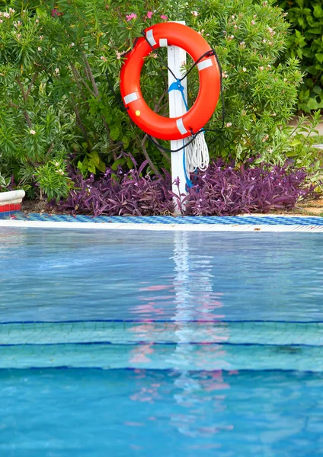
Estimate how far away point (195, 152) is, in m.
14.09
